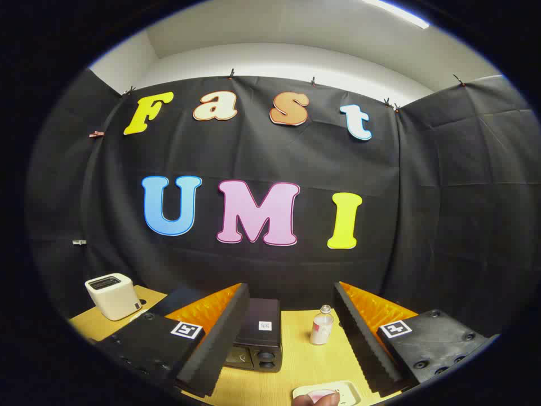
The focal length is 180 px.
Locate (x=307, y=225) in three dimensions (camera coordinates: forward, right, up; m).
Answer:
(0.817, 0.168, -0.118)

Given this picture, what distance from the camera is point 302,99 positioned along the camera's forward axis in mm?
861

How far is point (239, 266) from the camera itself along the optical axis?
790 millimetres

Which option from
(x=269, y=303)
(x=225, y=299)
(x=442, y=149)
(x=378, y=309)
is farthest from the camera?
(x=442, y=149)

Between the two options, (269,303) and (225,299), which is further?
(269,303)

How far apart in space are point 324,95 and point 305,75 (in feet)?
0.815

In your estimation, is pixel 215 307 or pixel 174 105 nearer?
pixel 215 307

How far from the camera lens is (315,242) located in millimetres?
813

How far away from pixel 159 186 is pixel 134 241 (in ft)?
1.199

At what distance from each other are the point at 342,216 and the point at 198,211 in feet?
2.206

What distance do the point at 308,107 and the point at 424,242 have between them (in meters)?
1.035

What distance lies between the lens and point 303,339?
0.440m

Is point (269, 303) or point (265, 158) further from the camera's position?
point (265, 158)

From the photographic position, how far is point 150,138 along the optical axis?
804mm

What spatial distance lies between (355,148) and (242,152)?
0.578 metres

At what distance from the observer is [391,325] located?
2.12 inches

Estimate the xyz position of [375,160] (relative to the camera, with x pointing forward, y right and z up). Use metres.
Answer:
(0.862, 0.561, 0.270)

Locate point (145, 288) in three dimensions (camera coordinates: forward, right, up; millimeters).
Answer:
(754, -733, -532)

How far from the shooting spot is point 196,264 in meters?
0.781

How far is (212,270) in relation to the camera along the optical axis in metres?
0.782

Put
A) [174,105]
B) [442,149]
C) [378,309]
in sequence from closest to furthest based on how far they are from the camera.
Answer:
[378,309] < [442,149] < [174,105]

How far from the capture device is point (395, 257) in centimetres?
80.1

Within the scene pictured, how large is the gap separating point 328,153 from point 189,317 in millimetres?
908
